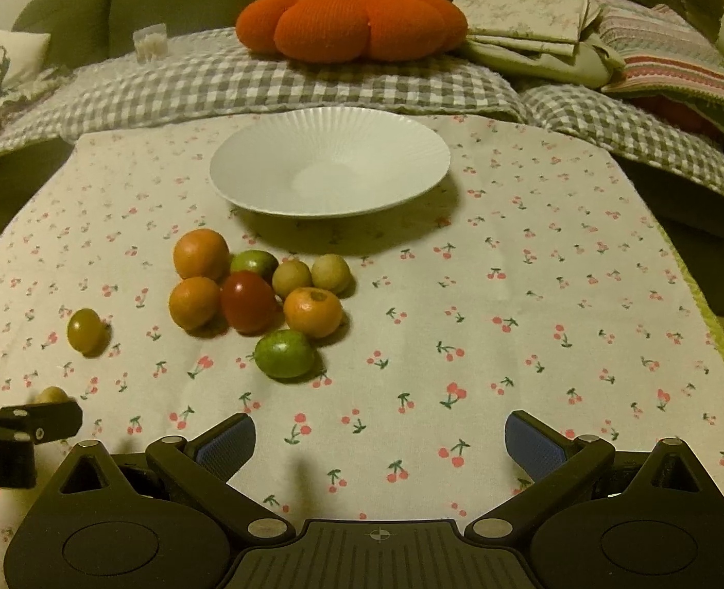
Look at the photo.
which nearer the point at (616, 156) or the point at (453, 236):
The point at (453, 236)
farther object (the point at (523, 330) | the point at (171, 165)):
The point at (171, 165)
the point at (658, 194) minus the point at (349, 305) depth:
9 inches
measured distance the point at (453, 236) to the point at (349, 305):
4 inches
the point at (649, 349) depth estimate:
9 inches
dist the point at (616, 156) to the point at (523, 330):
16 inches
